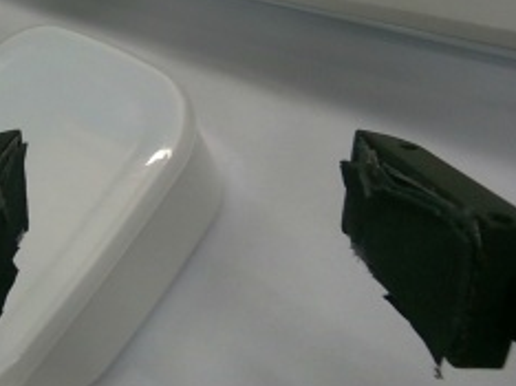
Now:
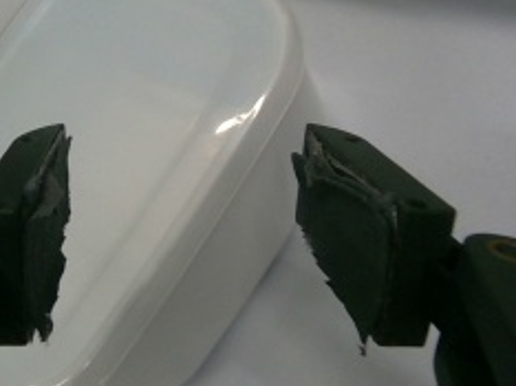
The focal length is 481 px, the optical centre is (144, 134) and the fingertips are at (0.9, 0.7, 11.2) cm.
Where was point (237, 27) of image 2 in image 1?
[149, 101]
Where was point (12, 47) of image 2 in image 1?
out of view
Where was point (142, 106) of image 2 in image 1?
[78, 152]
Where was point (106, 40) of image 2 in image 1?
[50, 100]
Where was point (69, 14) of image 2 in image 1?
[20, 74]
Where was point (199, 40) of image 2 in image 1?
[122, 107]
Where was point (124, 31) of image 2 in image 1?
[64, 95]
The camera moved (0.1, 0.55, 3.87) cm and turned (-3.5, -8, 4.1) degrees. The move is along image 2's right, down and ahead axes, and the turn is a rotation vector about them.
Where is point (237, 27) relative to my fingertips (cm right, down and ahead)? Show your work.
Same point in image 1: (149, 101)
Lens distortion: small
Without the rotation = (149, 101) rotated by (3.5, 8, -4.1) degrees = (213, 68)
Parallax in y = 68 - 27 = 41 px
Pixels from centre = 68 - 134 = -66 px
Depth = (focal length · move down - pixels from centre · move ahead) / parallax = (481 · 0.55 - (-66) · 3.87) / 41 = (264.55 - (-255.42)) / 41 = 519.97 / 41 = 12.7 cm
Right of the camera = (x - centre x) · depth / focal length = (237 - 144) · 12.7 / 481 = 2.5 cm
Down from the camera = (y - centre y) · depth / focal length = (27 - 134) · 12.7 / 481 = -2.8 cm
From the fingertips = (right, down, depth) - fingertips = (2.5, -2.8, 12.7) - (0.9, 0.7, 11.2) = (1.6, -3.5, 1.5) cm
If I closed now, would that point be between the fingertips? no
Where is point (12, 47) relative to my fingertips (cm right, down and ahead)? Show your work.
Same point in image 1: out of view, so can't triangulate
Depth by eye ≈ 17.1 cm
Right of the camera = (x - centre x) · depth / focal length = (12 - 144) · 17.1 / 481 = -4.7 cm
Down from the camera = (y - centre y) · depth / focal length = (47 - 134) · 17.1 / 481 = -3.1 cm
From the fingertips = (right, down, depth) - fingertips = (-4.7, -3.1, 17.1) - (0.9, 0.7, 11.2) = (-5.6, -3.8, 5.9) cm
If I closed now, would that point be between the fingertips? no
